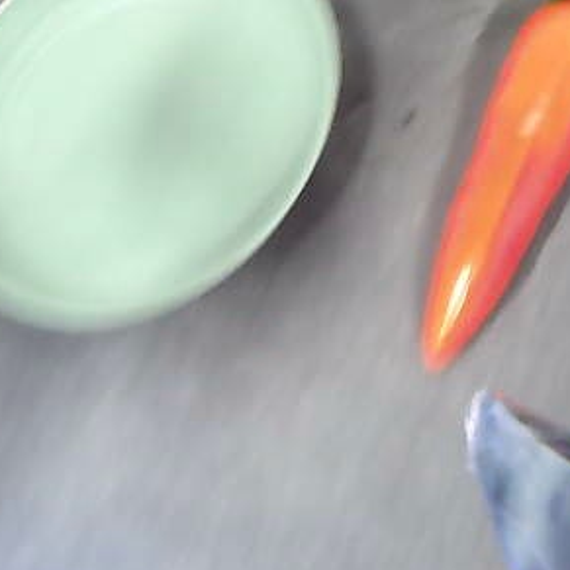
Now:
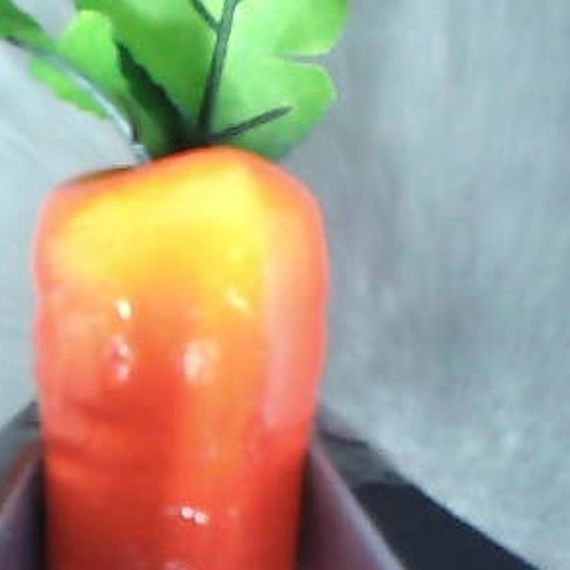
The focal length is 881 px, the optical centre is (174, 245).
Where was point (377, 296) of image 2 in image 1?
out of view
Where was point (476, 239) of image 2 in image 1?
out of view
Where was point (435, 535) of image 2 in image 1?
on the gripper
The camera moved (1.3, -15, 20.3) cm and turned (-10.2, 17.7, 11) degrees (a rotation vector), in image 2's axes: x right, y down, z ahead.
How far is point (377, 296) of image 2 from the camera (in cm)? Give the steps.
Match in image 1: out of view, so can't triangulate
Depth ~ 15.7 cm
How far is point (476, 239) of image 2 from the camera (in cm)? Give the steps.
Match in image 1: out of view, so can't triangulate
Depth ~ 15.5 cm
